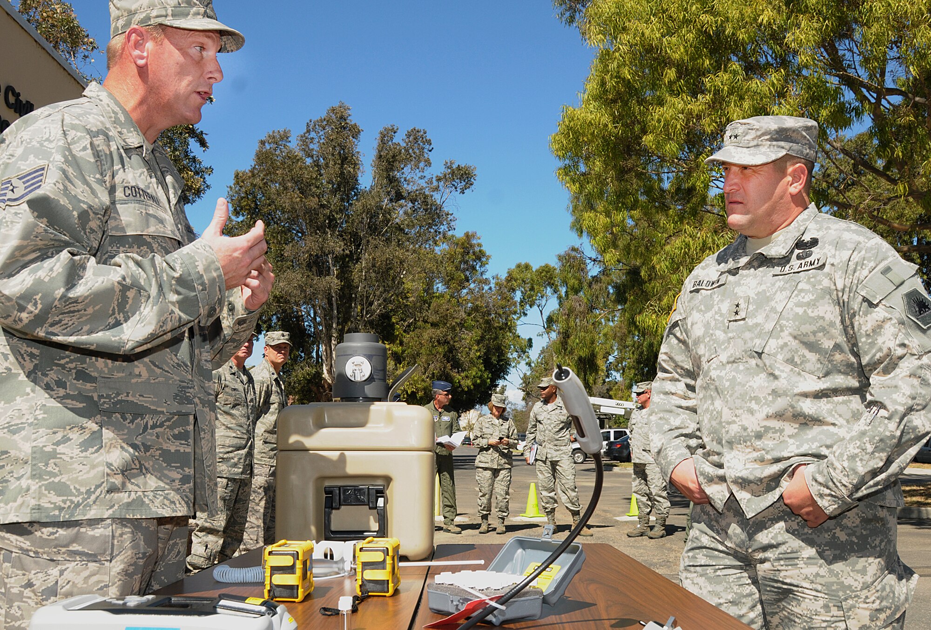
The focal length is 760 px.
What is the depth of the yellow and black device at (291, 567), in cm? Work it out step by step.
Edge pixels: (288, 540), (288, 601)
True span ≈ 14.1 cm
Apparent span = 601 − 540 = 61 px
Distance from the camera = focal length × true span ÷ apparent span = 760 × 14.1 ÷ 61 = 175.7 cm
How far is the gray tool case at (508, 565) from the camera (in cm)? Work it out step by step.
Edge pixels: (423, 626), (580, 545)
True span ≈ 39.7 cm
Apparent span = √((580 − 423)² + (626 − 545)²) = 177 px
Distance from the camera = focal length × true span ÷ apparent span = 760 × 39.7 ÷ 177 = 170.5 cm
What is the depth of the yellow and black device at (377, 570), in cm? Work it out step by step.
Edge pixels: (378, 537), (378, 595)
True span ≈ 13.9 cm
Apparent span = 595 − 537 = 58 px
Distance from the camera = focal length × true span ÷ apparent span = 760 × 13.9 ÷ 58 = 182.1 cm
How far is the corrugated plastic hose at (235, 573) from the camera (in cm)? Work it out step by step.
Edge pixels: (212, 573), (264, 575)
True span ≈ 13.5 cm
Apparent span = √((264 − 212)² + (575 − 573)²) = 52 px
Distance from the camera = focal length × true span ÷ apparent span = 760 × 13.5 ÷ 52 = 197.3 cm
